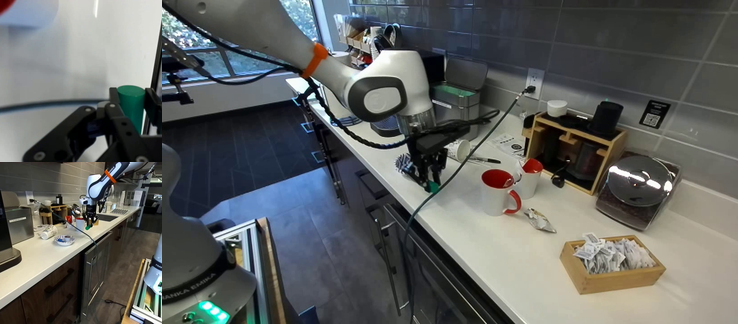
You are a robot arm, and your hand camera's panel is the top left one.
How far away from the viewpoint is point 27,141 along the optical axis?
1.006ft

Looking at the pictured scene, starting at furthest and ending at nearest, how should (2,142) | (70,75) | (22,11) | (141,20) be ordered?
(2,142)
(70,75)
(141,20)
(22,11)

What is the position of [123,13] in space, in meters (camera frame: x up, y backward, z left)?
(0.101, -0.238, -0.062)

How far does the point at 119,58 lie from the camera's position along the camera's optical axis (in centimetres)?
25.0

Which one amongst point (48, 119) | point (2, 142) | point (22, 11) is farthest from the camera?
point (2, 142)

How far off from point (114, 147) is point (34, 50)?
0.731 ft

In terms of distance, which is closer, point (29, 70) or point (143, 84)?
point (143, 84)

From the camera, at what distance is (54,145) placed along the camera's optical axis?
3.46 inches

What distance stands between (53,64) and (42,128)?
0.11 metres

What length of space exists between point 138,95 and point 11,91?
0.22 metres

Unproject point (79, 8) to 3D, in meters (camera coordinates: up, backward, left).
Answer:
(0.109, -0.249, 0.001)

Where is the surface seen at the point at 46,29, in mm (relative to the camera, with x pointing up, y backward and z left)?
(79, -263, 52)

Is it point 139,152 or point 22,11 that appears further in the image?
point 22,11

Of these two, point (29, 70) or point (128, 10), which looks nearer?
point (128, 10)

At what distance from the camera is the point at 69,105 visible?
27.9cm

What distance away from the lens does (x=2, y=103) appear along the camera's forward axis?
0.30 m

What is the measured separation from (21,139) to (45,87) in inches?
4.34

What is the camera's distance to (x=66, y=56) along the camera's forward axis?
264 mm

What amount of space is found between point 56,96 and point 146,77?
0.486 ft

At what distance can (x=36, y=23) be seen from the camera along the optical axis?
0.23 meters

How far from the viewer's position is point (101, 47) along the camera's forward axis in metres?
0.25

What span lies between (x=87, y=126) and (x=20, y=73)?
20.2cm

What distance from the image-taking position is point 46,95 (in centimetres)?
28.1
